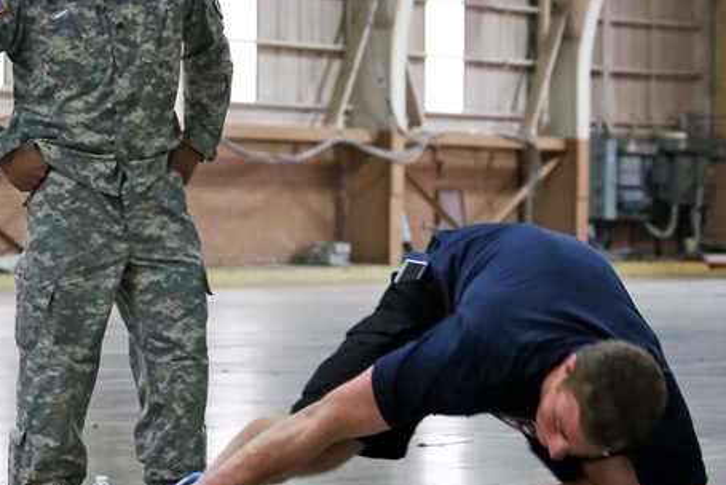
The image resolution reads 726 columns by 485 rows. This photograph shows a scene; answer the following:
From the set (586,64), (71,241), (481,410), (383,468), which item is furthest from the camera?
(586,64)

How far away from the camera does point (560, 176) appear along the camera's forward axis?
41800mm

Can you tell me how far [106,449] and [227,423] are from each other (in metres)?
1.23

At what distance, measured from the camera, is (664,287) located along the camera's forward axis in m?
33.7

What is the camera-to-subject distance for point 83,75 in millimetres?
6472

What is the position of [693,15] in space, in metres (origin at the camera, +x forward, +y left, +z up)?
(45.55, -6.11, 4.21)

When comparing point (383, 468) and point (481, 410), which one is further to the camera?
point (383, 468)

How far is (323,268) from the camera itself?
35.7 metres

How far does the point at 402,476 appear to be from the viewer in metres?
8.98

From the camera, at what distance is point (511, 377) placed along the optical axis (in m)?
4.68

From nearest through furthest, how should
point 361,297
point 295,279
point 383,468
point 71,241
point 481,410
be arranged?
point 481,410 → point 71,241 → point 383,468 → point 361,297 → point 295,279

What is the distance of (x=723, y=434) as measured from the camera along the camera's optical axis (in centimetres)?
1084

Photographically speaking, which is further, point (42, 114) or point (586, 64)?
point (586, 64)

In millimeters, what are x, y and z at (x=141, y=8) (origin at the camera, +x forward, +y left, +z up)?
(6529, 596, 629)

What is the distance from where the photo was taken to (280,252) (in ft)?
122

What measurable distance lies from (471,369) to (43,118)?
2.16 meters

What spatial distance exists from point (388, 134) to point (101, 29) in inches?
1222

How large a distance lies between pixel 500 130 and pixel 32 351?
34.9 m

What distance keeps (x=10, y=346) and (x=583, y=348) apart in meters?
13.2

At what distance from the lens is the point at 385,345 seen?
210 inches

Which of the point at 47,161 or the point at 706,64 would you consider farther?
the point at 706,64

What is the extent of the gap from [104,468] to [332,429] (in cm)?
441

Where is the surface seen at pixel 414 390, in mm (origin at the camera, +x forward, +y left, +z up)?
(4698, -98, -284)
